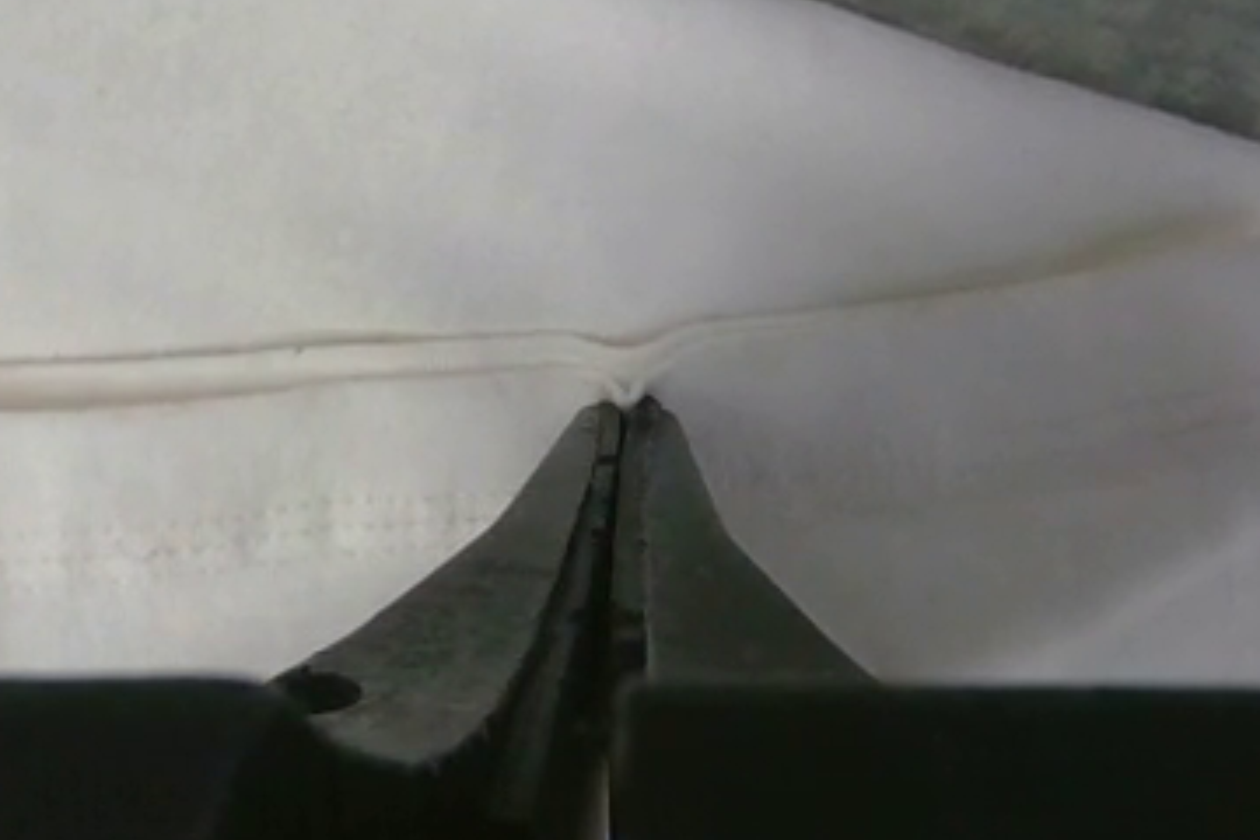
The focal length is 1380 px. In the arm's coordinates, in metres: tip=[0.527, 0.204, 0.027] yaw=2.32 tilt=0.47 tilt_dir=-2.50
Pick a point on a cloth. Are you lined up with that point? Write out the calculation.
Cloth: pixel (5, 96)
Going straight down, the gripper lands at: (625, 427)
Gap right in the image ≈ -0.059 m
Gap up in the image ≈ 0.039 m
Image right, in the arm's axes = (cos(yaw), sin(yaw)) = (cos(2.32), sin(2.32)) = (-0.681, 0.732)
Image up, in the arm's axes = (-sin(yaw), cos(yaw)) = (-0.732, -0.681)
Move = gap right × image right + gap up × image up = -0.059 × (-0.681, 0.732) + 0.039 × (-0.732, -0.681) = (0.012, -0.070) m
Target = tip + move = (0.527, 0.204) + (0.012, -0.070) = (0.539, 0.134) m
Distance to move = √(0.012² + (-0.070)²) = 0.071 m
Lined up (within 0.02 m)? 0.071 ≥ 0.02, so no
